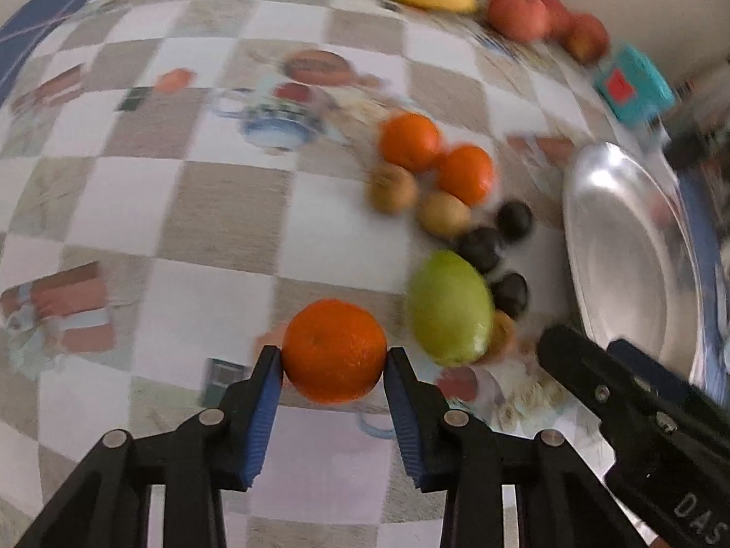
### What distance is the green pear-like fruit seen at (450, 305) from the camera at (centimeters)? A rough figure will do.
The distance between the lens and the green pear-like fruit seen at (450, 305) is 13 cm.

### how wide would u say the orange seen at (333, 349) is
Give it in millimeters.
Edge to edge, the orange seen at (333, 349) spans 36 mm.

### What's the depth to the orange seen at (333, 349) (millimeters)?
The range from the camera to the orange seen at (333, 349) is 107 mm.

